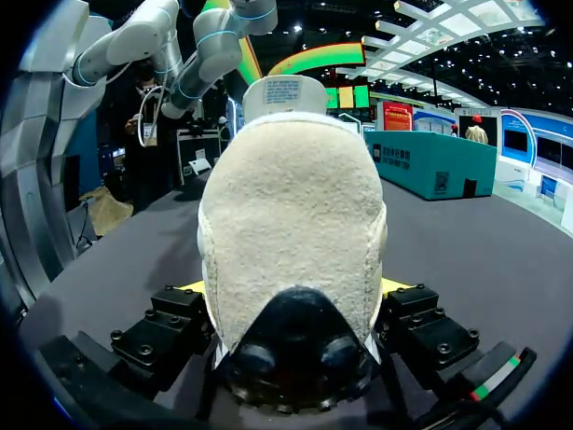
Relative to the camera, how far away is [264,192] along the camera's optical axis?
0.198 ft

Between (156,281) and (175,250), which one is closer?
(156,281)

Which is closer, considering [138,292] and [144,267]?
[138,292]

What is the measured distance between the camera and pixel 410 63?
15.834 feet

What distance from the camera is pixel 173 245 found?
0.227 m

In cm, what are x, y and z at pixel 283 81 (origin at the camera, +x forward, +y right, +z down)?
(13.8, -0.3, -11.1)

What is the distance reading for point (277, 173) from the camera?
6.0 cm

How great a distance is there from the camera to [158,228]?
0.916 feet

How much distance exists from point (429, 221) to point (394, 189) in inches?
7.25

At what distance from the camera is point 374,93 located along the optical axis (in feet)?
21.357

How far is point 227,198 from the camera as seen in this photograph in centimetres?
6.2

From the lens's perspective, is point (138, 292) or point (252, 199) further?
point (138, 292)

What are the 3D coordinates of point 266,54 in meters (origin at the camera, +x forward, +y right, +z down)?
(5.599, -0.851, -5.978)

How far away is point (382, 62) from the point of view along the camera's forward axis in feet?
18.064

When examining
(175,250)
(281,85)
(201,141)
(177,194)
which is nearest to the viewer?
(281,85)

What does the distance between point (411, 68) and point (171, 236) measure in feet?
30.272

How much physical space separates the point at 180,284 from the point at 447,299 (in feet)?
0.779

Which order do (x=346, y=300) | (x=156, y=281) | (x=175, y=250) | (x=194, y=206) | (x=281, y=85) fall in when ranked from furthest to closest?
(x=194, y=206) > (x=175, y=250) > (x=156, y=281) > (x=281, y=85) > (x=346, y=300)

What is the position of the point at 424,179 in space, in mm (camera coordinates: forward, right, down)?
(335, 287, -71)

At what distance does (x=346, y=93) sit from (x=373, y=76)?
1.724m

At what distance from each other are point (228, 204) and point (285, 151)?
25 millimetres

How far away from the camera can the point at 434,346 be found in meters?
0.039
